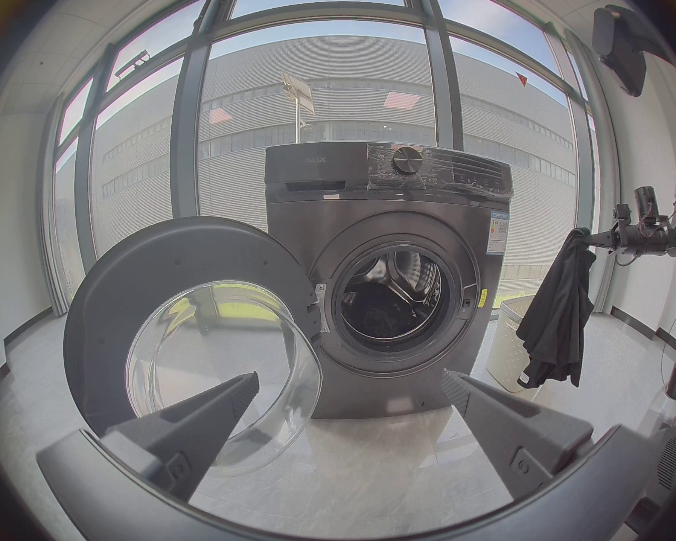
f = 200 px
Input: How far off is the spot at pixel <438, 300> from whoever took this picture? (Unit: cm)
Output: Maybe 52.2 cm.
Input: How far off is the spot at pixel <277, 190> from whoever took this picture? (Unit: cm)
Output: Maybe 38.7 cm.
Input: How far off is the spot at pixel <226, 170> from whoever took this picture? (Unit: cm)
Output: Maybe 98.2 cm.
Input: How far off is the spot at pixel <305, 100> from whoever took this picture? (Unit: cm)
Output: Maybe 87.1 cm.
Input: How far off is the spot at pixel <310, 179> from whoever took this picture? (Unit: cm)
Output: Maybe 37.1 cm.
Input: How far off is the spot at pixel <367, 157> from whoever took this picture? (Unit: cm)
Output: Maybe 36.4 cm.
